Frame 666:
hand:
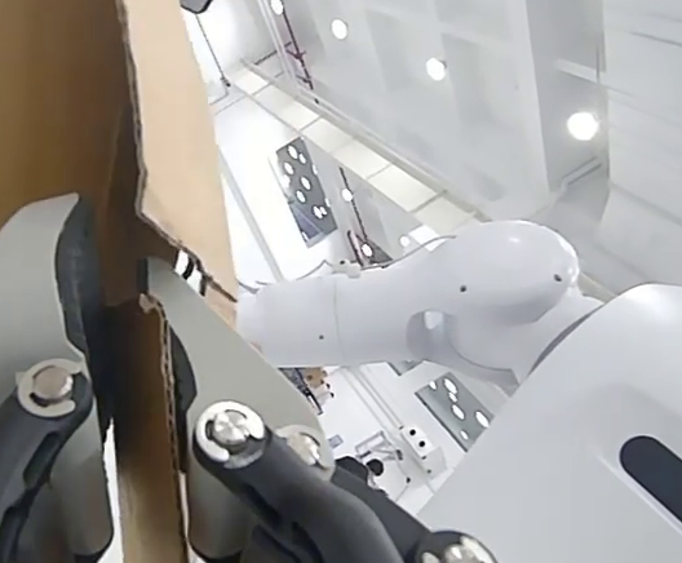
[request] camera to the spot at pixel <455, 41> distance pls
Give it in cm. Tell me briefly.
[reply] 875 cm, roughly.
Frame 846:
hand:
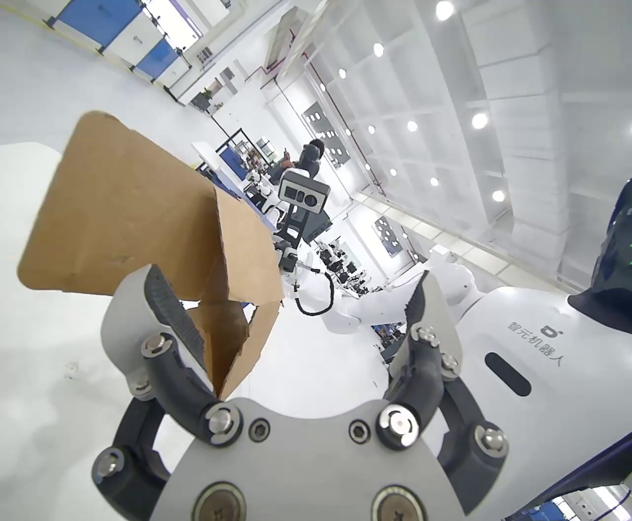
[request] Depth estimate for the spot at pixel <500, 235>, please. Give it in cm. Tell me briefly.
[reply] 779 cm.
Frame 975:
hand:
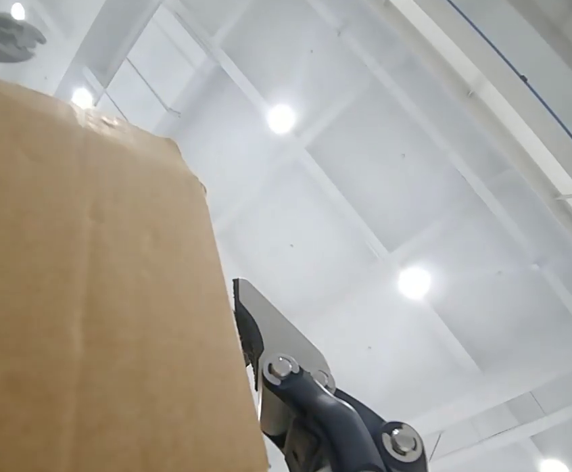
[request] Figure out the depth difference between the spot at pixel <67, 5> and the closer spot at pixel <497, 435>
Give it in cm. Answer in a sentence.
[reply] The spot at pixel <67, 5> sits 137 cm further back.
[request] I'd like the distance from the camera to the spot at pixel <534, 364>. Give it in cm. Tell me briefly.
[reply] 522 cm from the camera.
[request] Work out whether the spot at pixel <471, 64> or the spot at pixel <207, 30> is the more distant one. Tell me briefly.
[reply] Looks like the spot at pixel <207, 30>.
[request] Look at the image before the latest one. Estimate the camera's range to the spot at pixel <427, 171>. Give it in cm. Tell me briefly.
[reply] 809 cm from the camera.
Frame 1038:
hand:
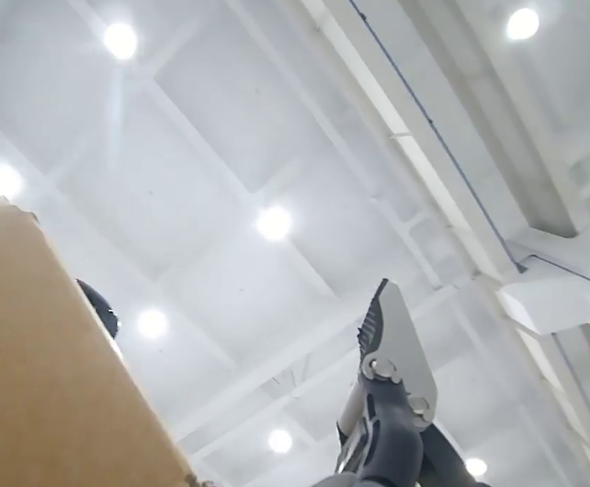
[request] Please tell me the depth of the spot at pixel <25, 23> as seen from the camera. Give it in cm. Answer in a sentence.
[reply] It's about 559 cm away.
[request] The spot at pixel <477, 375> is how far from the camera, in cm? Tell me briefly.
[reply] Roughly 674 cm.
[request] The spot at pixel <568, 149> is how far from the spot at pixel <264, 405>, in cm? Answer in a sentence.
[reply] My estimate is 709 cm.
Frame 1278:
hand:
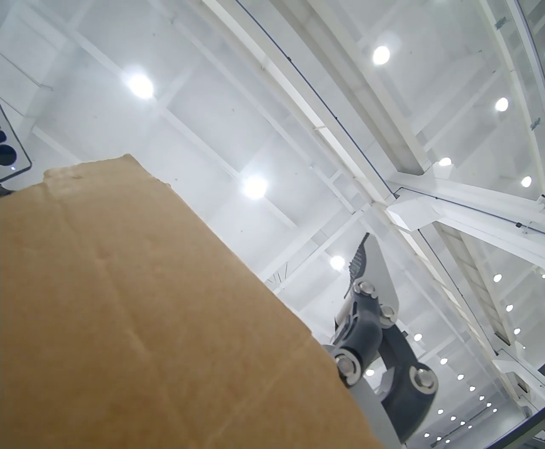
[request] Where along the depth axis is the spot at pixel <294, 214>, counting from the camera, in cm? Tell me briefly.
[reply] 670 cm, roughly.
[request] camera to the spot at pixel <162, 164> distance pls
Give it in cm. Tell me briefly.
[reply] About 623 cm from the camera.
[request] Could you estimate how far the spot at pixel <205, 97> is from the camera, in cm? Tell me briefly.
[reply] 563 cm from the camera.
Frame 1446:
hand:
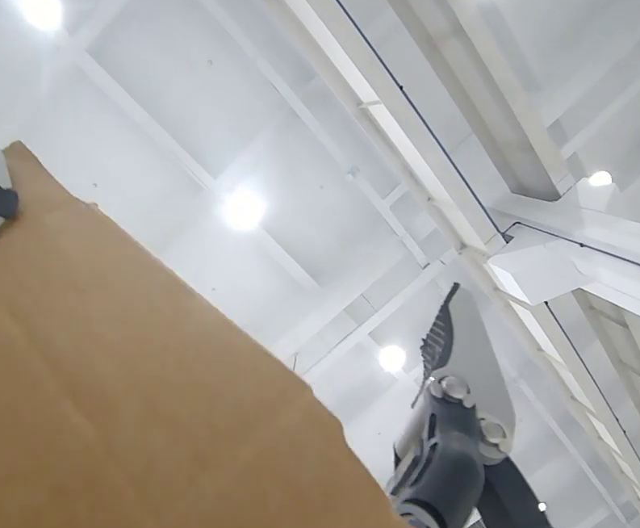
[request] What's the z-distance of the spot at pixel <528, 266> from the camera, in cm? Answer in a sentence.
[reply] Its depth is about 507 cm.
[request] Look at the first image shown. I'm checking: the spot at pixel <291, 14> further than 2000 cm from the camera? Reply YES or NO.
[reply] NO
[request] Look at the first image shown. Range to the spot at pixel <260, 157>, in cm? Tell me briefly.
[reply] Approximately 865 cm.
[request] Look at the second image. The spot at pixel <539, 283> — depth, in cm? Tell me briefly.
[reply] Roughly 681 cm.
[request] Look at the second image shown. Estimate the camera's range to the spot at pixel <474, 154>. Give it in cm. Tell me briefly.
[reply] Depth: 677 cm.
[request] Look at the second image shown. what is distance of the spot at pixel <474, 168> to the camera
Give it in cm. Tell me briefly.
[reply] 691 cm from the camera.
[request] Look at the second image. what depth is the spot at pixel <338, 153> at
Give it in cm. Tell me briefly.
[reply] Estimated at 887 cm.
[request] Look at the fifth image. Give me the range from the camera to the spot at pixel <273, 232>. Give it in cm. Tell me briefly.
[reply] Roughly 692 cm.
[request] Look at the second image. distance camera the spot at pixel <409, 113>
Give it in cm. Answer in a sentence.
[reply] Its depth is about 715 cm.
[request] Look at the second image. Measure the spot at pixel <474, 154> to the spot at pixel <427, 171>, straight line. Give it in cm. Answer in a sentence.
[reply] It's about 155 cm.
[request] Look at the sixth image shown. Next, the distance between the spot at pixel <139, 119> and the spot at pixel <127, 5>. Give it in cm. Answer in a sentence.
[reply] That's roughly 163 cm.
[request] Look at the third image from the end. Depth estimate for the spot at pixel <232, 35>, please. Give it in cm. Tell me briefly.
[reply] 600 cm or so.
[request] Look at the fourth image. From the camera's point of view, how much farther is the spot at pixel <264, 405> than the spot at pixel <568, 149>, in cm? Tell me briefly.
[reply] Something like 129 cm.
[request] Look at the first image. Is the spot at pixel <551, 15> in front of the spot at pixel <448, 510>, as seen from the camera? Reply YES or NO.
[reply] NO
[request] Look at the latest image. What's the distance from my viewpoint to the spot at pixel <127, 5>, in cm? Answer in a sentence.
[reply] It's about 536 cm away.
